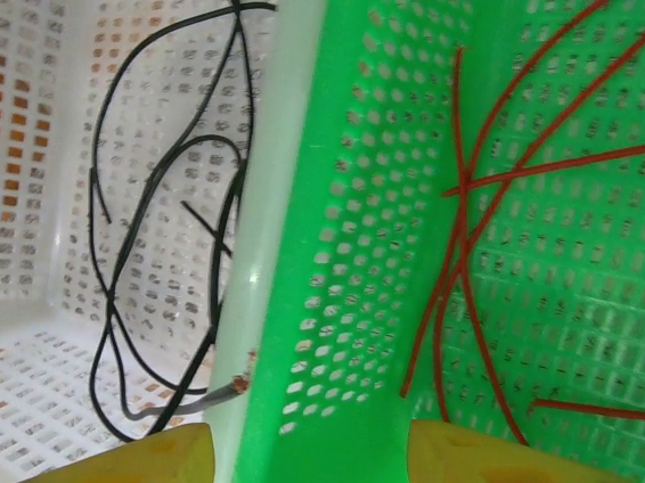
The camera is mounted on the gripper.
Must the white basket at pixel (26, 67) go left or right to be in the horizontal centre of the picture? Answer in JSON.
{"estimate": "right"}
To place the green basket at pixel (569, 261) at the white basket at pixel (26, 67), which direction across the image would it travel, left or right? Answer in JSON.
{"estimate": "left"}
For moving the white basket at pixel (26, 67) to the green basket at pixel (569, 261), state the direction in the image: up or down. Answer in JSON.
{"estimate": "down"}
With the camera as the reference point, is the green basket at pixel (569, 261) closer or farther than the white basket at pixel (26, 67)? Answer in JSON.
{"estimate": "closer"}
